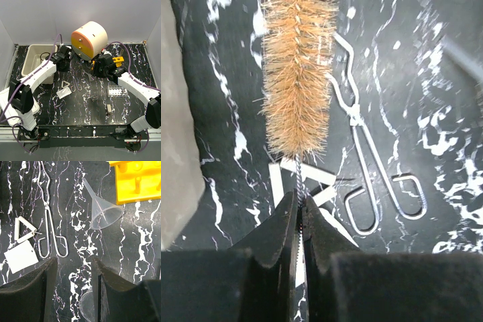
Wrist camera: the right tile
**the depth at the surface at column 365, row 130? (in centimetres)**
27.4cm

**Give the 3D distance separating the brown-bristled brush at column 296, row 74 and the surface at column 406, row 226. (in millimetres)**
228mm

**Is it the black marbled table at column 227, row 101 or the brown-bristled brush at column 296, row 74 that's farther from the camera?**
the black marbled table

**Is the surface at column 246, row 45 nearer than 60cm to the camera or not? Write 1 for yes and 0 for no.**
1

